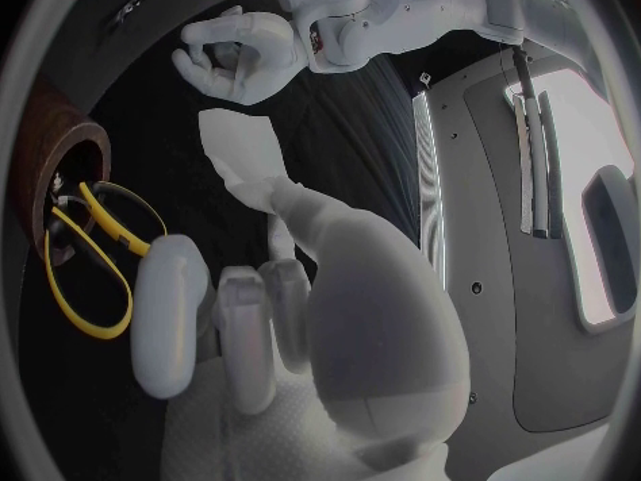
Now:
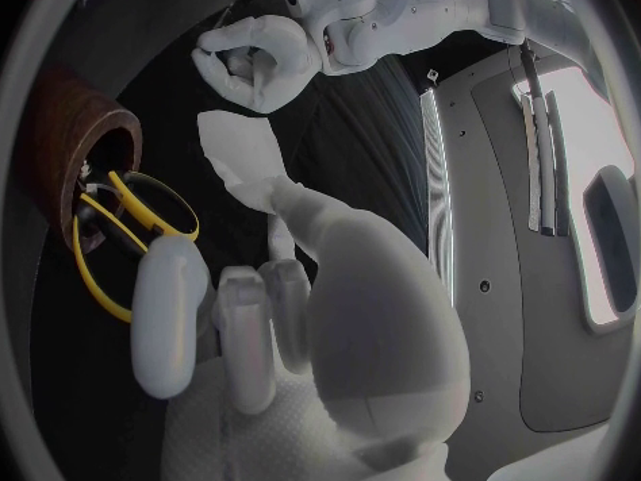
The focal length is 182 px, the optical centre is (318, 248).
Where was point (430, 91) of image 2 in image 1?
[422, 93]
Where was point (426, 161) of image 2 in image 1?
[418, 165]
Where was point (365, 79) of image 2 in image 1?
[356, 80]
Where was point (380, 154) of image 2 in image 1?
[371, 157]
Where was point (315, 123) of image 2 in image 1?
[304, 125]
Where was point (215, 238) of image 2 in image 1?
[202, 242]
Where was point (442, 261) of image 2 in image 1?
[435, 267]
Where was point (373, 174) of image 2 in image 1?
[364, 177]
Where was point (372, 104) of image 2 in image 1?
[363, 106]
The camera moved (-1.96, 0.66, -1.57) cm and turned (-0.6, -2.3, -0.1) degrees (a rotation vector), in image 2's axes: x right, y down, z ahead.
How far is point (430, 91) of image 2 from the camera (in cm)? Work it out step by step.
Match in image 1: (422, 93)
Lens distortion: too large to triangulate
Depth by eye ≈ 200.8 cm
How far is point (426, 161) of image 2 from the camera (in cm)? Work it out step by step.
Match in image 1: (418, 165)
Lens distortion: too large to triangulate
Depth by eye ≈ 177.9 cm
